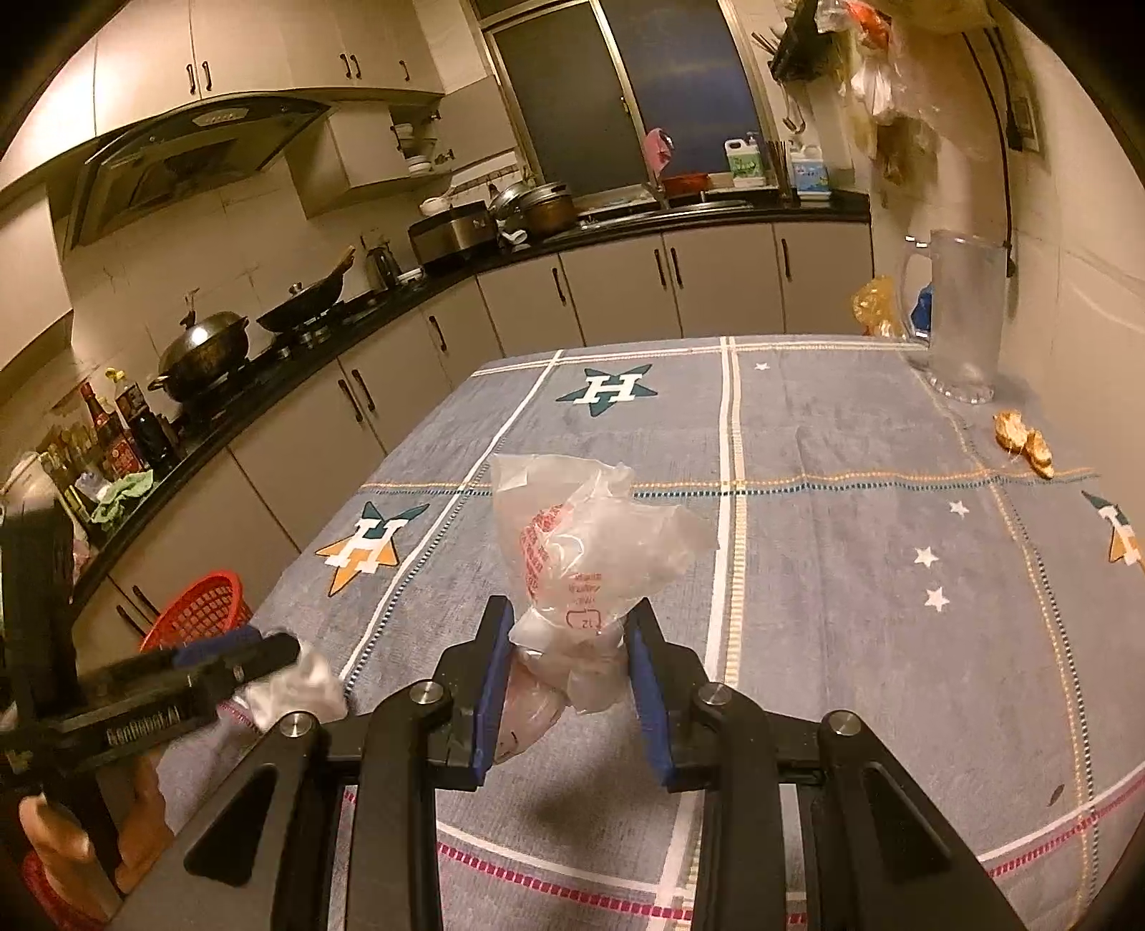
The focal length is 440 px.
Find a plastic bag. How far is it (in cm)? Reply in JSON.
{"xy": [586, 551], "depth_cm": 10.5}
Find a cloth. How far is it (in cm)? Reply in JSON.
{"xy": [896, 570], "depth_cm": 18.7}
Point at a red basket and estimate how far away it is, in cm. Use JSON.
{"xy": [212, 606], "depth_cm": 36.8}
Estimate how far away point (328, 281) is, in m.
1.077
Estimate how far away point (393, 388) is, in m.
1.200
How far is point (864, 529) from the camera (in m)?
0.216
